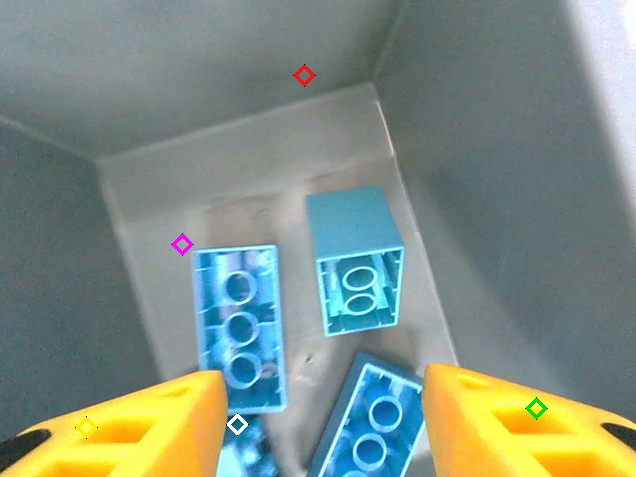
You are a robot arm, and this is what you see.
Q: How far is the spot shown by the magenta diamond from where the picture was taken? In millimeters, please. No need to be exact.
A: 169 mm
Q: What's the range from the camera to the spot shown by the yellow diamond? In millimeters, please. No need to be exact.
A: 65 mm
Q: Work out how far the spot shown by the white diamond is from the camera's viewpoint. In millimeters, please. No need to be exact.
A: 153 mm
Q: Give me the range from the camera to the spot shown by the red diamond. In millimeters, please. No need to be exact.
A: 151 mm
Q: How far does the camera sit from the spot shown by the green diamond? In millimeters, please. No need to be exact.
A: 70 mm
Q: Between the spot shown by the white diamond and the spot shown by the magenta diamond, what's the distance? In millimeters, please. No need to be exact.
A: 78 mm
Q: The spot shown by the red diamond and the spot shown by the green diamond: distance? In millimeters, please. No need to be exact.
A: 133 mm
